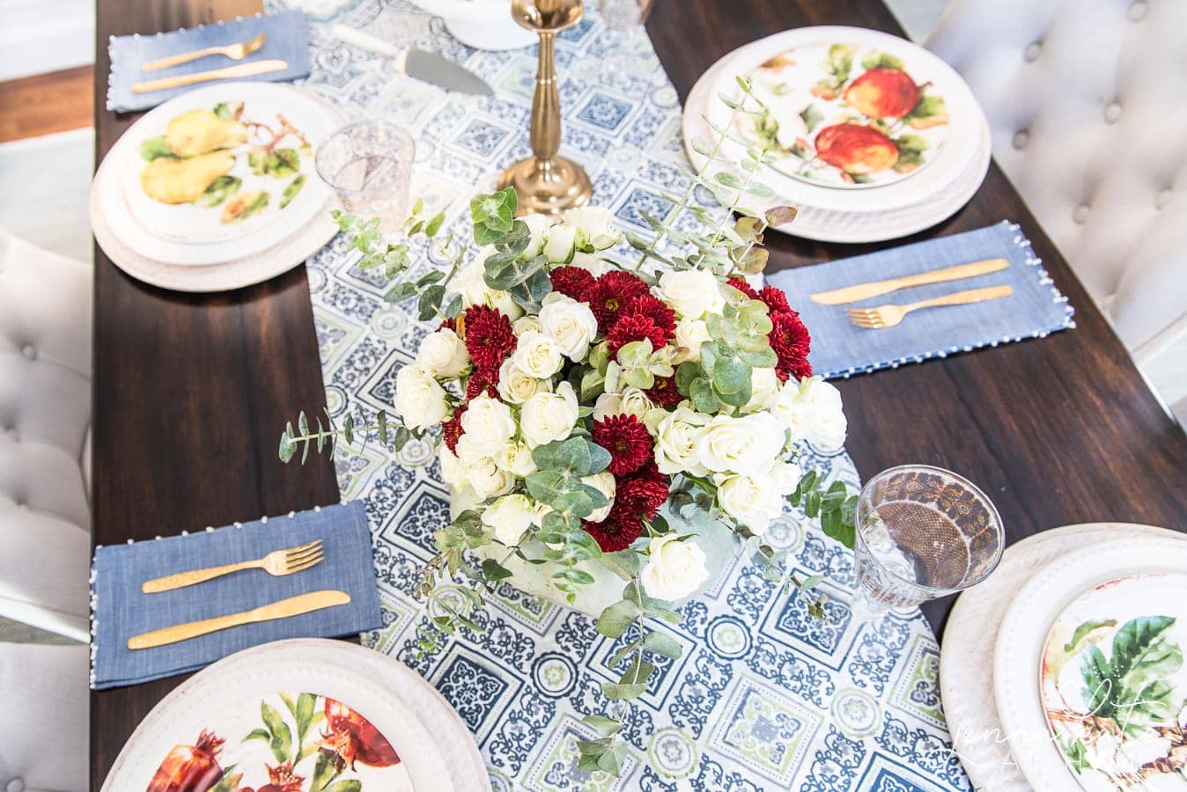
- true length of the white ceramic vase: 20.7 cm
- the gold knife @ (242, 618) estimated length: 18.8 cm
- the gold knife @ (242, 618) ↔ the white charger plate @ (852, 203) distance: 69.9 cm
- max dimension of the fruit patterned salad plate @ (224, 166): 25.5 cm
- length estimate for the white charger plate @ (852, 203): 30.8 cm
